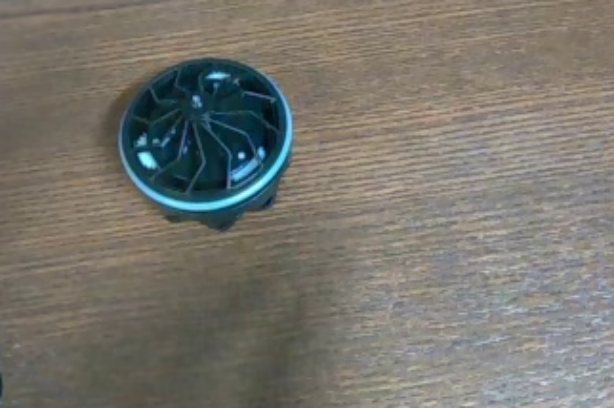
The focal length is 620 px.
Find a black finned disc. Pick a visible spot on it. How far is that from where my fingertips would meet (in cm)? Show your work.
Where the fingertips would meet: pixel (292, 358), depth ≈ 9.5 cm
Black finned disc: pixel (204, 140), depth ≈ 18.5 cm
Ahead = object depth - fingertip depth = 18.5 - 9.5 = 9.0 cm
Right of the fingertips ≈ -2.6 cm
Down from the fingertips ≈ -3.2 cm
Distance = sqrt(ahead^2 + right^2 + down^2) = sqrt(9.0^2 + (-2.6)^2 + (-3.2)^2) = 9.9 cm
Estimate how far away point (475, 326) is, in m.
0.179
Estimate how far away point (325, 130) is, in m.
0.213
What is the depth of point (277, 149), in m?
0.182
